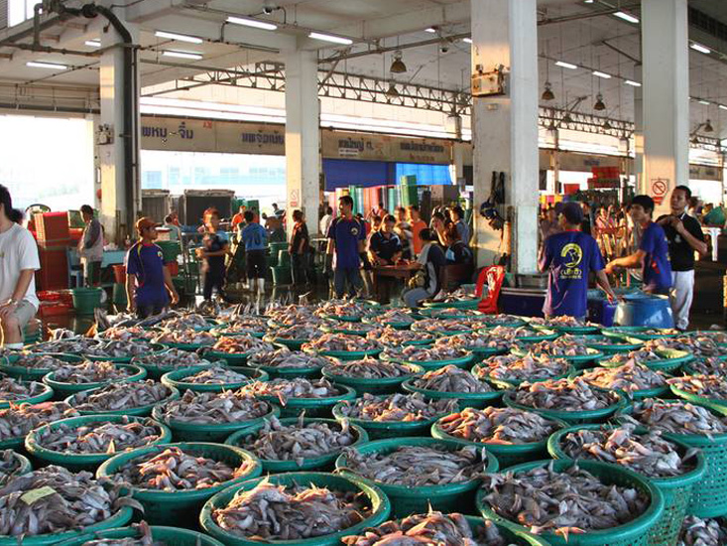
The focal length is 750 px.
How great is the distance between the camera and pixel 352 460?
2.97m

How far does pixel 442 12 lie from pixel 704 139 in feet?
114

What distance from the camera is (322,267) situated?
1803 cm

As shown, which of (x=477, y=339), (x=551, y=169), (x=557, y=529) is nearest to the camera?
(x=557, y=529)

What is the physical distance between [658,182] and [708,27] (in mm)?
9184

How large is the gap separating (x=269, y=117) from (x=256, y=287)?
47.6ft

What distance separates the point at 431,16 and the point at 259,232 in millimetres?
5993

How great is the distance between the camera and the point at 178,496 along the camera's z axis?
2595 millimetres

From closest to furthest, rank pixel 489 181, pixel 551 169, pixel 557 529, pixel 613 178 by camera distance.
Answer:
pixel 557 529
pixel 489 181
pixel 613 178
pixel 551 169

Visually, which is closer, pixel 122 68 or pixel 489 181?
pixel 489 181

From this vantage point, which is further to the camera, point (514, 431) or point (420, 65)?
point (420, 65)

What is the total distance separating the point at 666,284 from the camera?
7.23 metres

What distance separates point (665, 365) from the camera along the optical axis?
4542 millimetres

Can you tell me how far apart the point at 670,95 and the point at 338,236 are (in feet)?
21.7

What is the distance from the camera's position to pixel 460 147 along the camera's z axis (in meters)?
32.1

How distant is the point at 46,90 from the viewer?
24434 mm

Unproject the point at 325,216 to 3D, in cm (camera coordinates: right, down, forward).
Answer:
(-94, -140, 1864)

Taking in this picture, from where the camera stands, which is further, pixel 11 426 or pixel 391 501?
pixel 11 426

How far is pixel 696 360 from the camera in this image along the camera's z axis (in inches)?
180

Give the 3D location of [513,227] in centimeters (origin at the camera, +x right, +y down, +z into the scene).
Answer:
(206, -62, 1033)

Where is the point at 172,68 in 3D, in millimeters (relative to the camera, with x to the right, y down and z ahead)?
(-5609, -6000, 21798)

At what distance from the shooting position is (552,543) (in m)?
2.31

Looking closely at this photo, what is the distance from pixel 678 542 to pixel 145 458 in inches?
86.4
